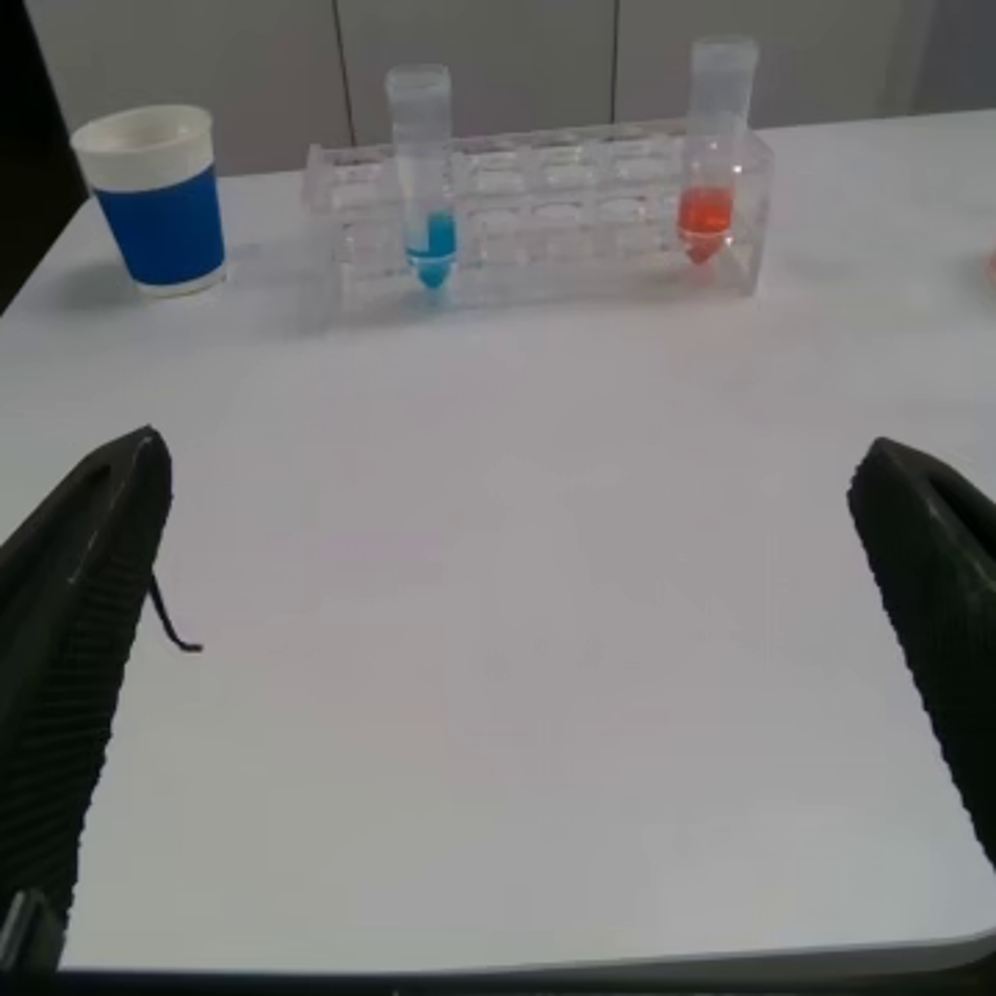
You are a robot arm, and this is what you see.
[request] i wonder if the blue-banded paper cup is wider than 1 inch
(Y/N)
[reply] Y
